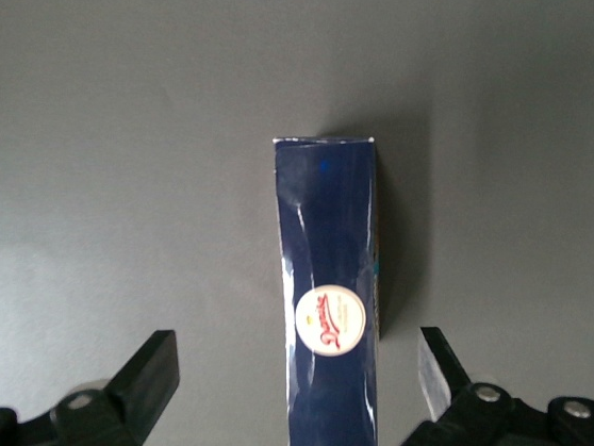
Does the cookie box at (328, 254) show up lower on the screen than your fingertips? No.
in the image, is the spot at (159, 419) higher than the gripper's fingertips No.
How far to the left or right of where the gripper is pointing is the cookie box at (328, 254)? The arm's lateral step to align the jaws with the cookie box at (328, 254) is 1.4 cm right.
